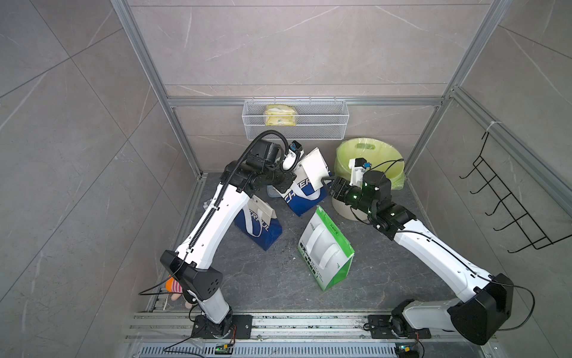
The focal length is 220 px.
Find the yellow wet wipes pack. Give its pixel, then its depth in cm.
(276, 115), 88.8 cm
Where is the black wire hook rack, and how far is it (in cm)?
(522, 221), 65.1 cm
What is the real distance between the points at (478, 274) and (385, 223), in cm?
19.3
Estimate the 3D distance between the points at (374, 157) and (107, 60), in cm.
102.0
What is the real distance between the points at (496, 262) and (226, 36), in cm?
120.4
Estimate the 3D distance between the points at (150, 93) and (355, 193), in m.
0.872
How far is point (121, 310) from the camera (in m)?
0.758
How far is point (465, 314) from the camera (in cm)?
41.9
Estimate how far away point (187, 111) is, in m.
0.986
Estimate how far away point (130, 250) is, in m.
0.755
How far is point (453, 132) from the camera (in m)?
0.921
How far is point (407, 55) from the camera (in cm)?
82.1
